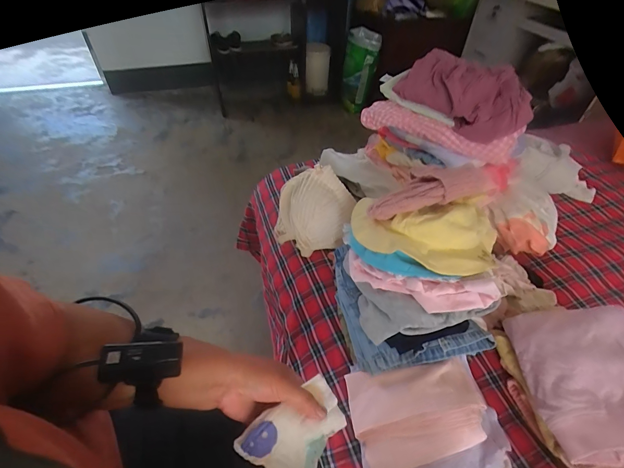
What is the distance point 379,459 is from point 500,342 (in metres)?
0.259

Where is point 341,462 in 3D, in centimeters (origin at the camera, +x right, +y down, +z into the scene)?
(3.9, 29.7, 41.4)

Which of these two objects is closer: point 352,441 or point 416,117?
point 352,441

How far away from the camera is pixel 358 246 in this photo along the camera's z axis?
1.630ft

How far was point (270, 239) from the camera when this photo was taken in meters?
0.711

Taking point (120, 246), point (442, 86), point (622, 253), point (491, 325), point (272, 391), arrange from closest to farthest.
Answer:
1. point (272, 391)
2. point (491, 325)
3. point (442, 86)
4. point (622, 253)
5. point (120, 246)

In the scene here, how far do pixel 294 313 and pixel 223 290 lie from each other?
25.40 inches

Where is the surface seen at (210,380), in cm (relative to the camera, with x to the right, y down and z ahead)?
(-11.0, 15.8, 34.4)

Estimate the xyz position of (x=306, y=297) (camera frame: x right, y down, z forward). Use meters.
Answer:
(-0.010, 0.118, 0.591)

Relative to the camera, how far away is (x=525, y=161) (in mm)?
817

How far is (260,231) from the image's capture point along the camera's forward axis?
2.496 ft

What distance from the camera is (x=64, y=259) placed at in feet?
4.267

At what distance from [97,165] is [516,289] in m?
2.011

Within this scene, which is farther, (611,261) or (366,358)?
(611,261)

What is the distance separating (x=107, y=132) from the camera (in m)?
2.250

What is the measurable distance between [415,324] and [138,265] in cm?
119.9

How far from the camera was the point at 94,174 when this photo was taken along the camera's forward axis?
5.746 ft

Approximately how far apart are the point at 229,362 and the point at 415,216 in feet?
1.012

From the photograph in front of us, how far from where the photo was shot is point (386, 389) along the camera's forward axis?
0.439 meters

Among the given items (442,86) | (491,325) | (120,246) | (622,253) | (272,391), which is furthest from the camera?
(120,246)

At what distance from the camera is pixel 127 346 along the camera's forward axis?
30.2cm

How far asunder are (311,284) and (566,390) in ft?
1.294

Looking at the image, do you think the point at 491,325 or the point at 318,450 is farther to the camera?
the point at 491,325
